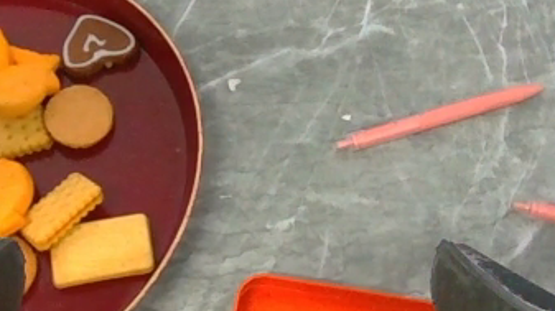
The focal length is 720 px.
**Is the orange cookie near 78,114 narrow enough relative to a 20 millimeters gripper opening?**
nope

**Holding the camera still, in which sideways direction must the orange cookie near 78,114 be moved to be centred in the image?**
right

